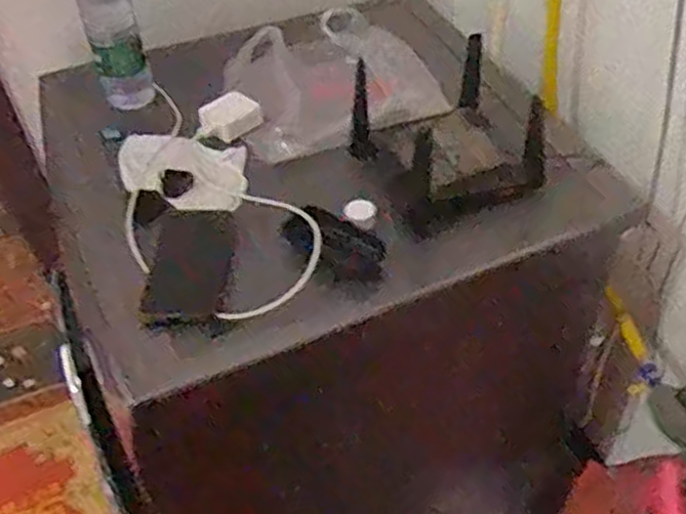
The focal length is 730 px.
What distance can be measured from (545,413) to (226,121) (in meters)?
0.590

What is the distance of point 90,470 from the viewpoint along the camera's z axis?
140.1 cm

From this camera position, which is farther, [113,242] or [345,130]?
[113,242]

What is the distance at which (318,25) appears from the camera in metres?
1.011

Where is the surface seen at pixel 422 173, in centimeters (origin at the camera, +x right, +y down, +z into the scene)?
(8.8, -9.0, 77.7)

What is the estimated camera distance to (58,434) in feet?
4.714

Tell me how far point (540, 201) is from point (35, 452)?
1.079 metres

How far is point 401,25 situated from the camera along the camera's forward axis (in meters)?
1.093

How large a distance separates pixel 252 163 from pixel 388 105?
17.3 centimetres

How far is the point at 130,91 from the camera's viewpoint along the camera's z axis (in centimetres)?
92.5

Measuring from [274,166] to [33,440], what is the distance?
86.3 cm

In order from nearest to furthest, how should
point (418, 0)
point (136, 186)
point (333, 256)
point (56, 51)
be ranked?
1. point (333, 256)
2. point (136, 186)
3. point (56, 51)
4. point (418, 0)

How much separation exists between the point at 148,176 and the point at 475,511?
0.839 m

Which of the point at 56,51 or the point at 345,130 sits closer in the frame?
the point at 345,130

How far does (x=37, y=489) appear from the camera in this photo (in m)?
1.379

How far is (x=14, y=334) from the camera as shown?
5.195 feet

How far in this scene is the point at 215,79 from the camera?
3.748ft

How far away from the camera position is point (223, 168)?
0.861 meters

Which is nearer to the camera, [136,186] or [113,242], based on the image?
[136,186]

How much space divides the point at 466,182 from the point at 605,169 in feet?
0.640

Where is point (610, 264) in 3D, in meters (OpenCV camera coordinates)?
(0.342, 0.010, 0.900)

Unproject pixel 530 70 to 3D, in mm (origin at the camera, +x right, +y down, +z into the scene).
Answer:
(260, -258, 977)

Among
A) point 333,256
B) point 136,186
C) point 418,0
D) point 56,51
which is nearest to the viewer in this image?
point 333,256
